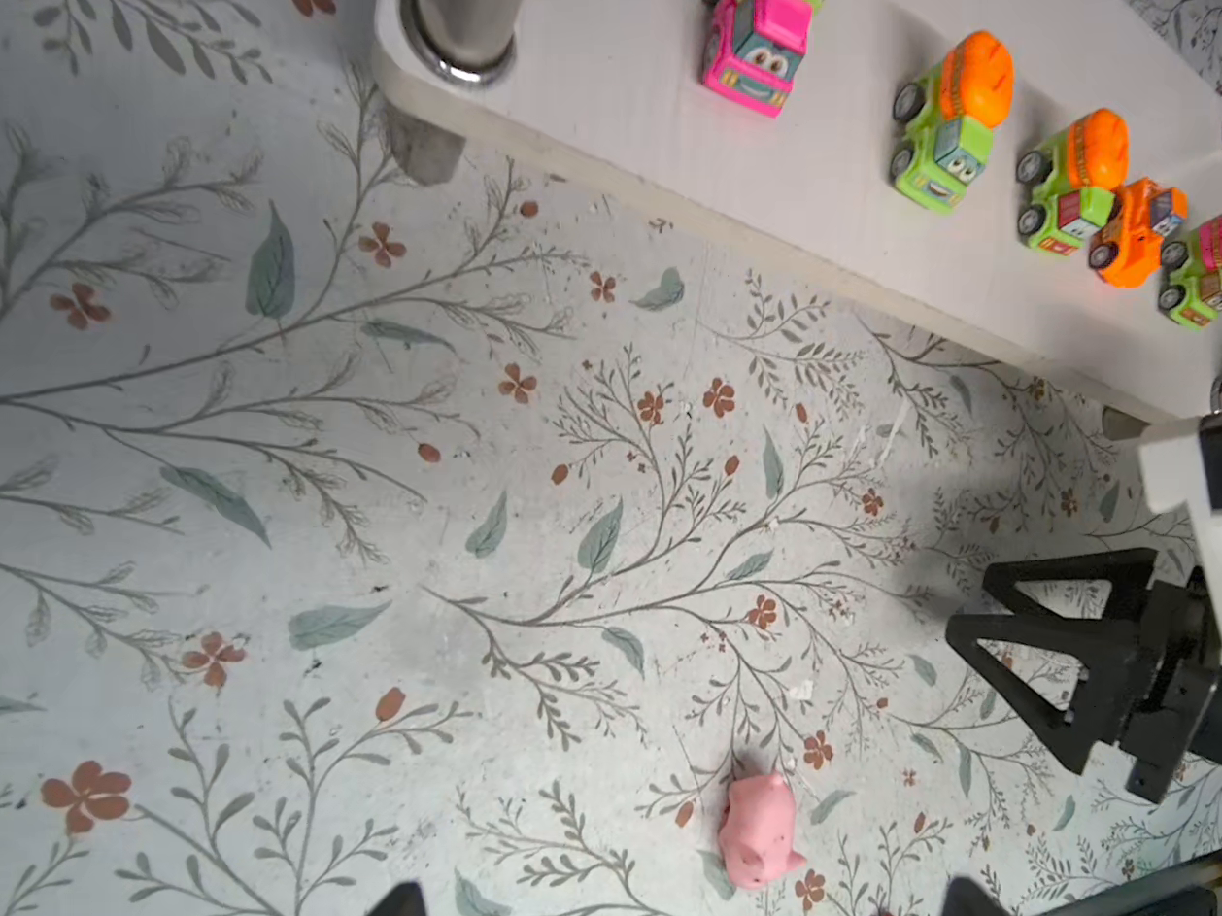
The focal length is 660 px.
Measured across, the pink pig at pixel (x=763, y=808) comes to 1.3 inches.
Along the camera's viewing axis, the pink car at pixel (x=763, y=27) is 7.8 inches out.
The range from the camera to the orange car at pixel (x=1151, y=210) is 12.5 inches.
